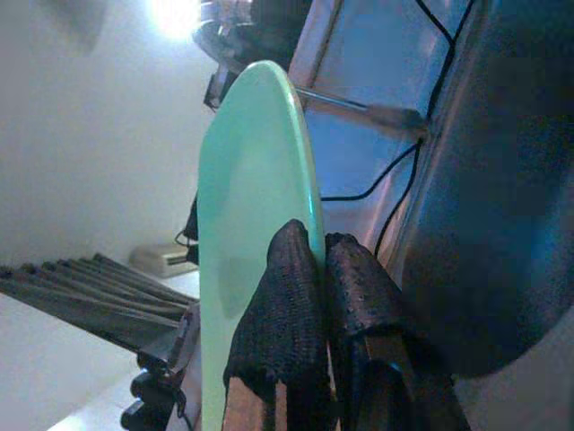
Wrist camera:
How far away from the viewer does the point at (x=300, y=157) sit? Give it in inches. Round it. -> approx. 4 inches
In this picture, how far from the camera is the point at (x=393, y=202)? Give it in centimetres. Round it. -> approx. 56 centimetres
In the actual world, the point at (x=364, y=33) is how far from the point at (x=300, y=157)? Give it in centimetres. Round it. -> approx. 54 centimetres
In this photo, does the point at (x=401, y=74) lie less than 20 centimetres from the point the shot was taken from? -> no
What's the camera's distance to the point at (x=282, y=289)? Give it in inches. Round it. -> approx. 3 inches
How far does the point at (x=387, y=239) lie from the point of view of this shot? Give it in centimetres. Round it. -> approx. 56 centimetres
